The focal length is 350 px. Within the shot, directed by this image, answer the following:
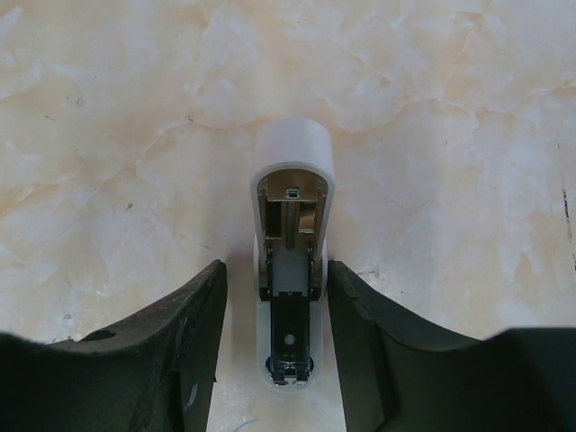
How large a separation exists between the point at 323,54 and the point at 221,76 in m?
0.046

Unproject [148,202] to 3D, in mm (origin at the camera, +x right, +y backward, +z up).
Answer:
(-61, -153, 7)

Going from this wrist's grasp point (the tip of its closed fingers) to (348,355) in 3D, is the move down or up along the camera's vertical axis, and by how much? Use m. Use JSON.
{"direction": "down", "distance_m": 0.020}

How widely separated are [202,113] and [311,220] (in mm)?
77

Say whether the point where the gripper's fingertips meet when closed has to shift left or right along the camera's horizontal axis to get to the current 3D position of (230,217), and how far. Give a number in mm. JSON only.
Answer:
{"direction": "left", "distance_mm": 21}

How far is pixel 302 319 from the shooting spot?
0.451 feet

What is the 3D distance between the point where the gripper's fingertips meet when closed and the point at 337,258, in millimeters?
25

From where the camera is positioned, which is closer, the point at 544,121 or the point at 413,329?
the point at 413,329

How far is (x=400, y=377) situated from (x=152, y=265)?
121 mm

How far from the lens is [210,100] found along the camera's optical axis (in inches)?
6.08

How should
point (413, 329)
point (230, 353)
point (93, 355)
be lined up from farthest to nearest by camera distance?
point (230, 353) → point (413, 329) → point (93, 355)

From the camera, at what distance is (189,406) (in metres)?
0.086

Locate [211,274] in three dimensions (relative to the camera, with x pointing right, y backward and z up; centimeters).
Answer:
(-2.6, -12.2, -1.9)

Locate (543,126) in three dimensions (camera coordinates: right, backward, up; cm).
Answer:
(11.4, -15.6, 4.1)

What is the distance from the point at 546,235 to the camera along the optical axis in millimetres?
154

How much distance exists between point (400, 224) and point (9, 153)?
174mm

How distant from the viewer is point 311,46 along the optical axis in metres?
0.156

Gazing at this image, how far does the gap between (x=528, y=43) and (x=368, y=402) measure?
169mm

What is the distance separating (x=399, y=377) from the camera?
61mm

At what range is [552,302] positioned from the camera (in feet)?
0.503

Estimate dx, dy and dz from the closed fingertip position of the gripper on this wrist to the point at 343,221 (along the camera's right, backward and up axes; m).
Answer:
(0.028, -0.005, 0.019)

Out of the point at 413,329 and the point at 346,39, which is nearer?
the point at 413,329

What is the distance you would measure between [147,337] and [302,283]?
7.3 cm

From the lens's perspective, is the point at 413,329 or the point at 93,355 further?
the point at 413,329

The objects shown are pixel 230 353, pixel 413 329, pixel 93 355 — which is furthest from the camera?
pixel 230 353

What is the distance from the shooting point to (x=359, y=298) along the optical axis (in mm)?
99

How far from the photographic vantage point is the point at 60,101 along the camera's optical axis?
6.05 inches
